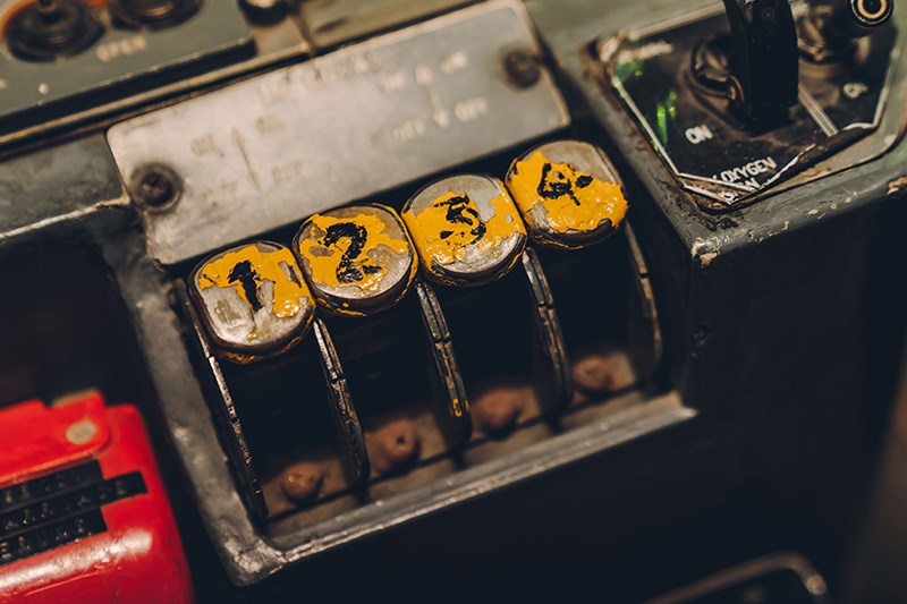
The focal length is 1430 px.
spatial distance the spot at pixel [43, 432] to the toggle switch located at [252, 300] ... 47 mm
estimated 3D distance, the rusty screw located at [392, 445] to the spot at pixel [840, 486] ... 101 mm
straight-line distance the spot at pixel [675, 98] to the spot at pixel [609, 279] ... 35 mm
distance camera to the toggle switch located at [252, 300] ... 236 mm
